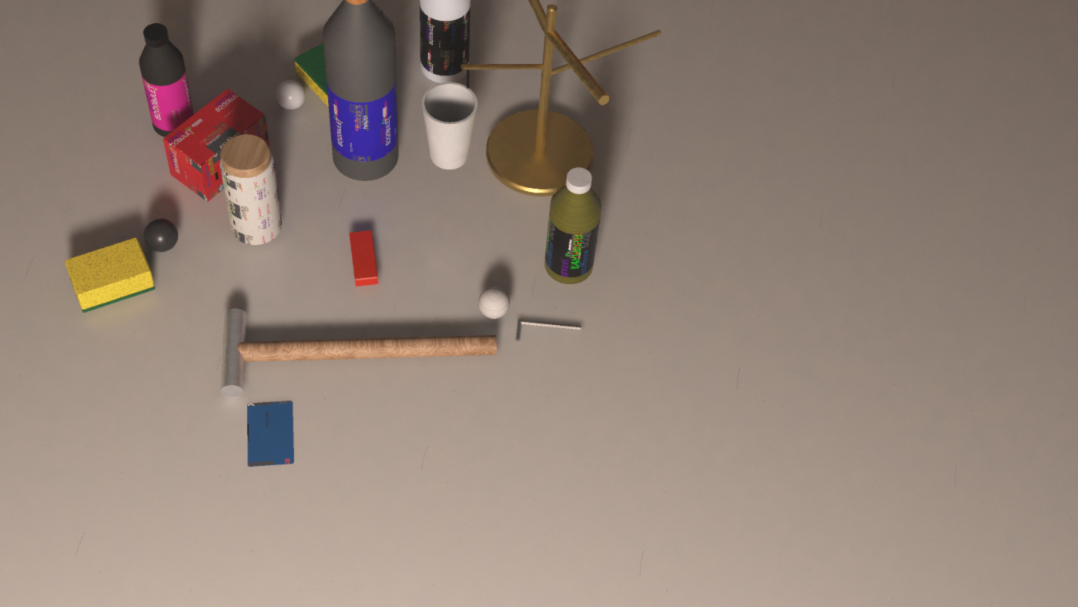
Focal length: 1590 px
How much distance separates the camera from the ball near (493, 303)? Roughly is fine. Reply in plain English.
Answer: The camera is 6 feet from the ball near (493, 303).
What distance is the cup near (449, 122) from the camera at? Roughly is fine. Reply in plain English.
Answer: Its depth is about 6 feet.
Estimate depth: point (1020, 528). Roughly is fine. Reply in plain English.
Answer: It's about 6 feet away.
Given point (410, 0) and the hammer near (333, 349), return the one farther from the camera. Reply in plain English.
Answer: That's point (410, 0).
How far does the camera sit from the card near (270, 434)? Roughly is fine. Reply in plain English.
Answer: It's roughly 6 feet from the lens.
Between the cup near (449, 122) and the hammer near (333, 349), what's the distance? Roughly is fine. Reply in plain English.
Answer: Best guess: 1 foot.
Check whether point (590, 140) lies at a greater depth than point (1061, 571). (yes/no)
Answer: yes
